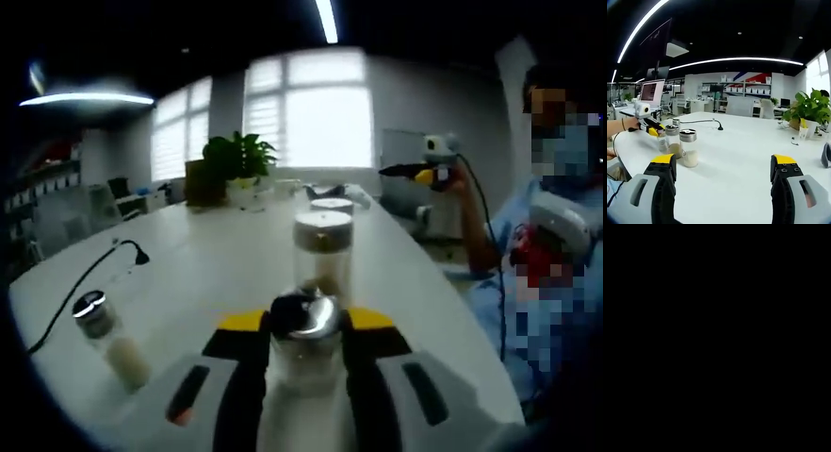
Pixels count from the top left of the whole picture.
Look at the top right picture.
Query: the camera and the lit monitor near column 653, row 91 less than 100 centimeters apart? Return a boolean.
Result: True
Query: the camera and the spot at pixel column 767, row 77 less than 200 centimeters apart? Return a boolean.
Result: False
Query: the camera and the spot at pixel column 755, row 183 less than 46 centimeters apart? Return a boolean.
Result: True
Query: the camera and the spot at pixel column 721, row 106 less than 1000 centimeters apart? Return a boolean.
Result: True
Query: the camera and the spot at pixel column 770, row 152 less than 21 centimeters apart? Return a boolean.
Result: False
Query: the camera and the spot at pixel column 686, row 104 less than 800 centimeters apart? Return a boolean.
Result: True
